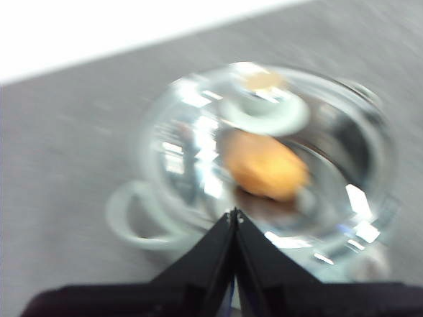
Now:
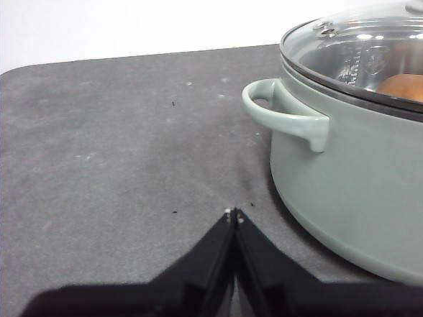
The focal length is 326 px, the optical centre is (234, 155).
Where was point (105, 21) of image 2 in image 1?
out of view
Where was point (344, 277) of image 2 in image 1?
hidden
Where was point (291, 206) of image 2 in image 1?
hidden
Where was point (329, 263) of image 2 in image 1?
hidden
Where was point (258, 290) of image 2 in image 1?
on the gripper
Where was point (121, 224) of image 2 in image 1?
hidden
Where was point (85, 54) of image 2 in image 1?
out of view
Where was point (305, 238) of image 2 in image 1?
hidden
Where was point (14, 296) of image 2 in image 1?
out of view
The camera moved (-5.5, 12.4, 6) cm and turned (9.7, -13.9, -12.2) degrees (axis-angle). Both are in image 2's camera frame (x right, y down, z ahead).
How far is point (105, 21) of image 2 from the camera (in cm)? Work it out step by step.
Same point in image 1: out of view, so can't triangulate
Depth by eye ≈ 69.0 cm
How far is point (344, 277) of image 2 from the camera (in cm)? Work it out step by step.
Same point in image 1: hidden, so can't triangulate
Depth by eye ≈ 24.4 cm
